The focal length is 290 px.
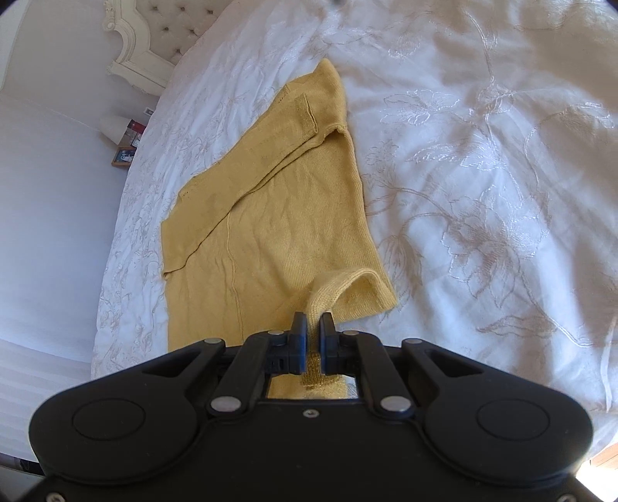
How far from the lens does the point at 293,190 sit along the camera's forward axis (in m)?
0.324

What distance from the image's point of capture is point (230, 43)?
0.793 metres

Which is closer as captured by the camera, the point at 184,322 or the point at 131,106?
the point at 184,322

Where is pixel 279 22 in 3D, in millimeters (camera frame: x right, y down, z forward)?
(-91, -632, 589)

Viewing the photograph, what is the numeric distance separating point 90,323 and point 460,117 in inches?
69.36

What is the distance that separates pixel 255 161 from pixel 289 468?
1.307ft

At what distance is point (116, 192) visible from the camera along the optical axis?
1650 millimetres

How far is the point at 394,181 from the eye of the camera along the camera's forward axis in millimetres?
227

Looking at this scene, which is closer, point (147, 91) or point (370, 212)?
point (370, 212)

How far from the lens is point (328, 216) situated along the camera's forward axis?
0.906 ft

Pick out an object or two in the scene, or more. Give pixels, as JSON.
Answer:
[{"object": "tufted headboard", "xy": [162, 22]}]

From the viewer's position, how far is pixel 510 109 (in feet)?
0.541

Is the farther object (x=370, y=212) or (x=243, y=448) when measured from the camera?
(x=370, y=212)

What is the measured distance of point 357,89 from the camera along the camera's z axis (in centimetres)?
30.6

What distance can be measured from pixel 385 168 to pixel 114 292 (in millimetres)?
822

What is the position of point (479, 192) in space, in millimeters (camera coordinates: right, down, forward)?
(116, -43, 174)

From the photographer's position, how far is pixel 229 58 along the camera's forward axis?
73.4 centimetres

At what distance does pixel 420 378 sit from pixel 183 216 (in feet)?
1.740
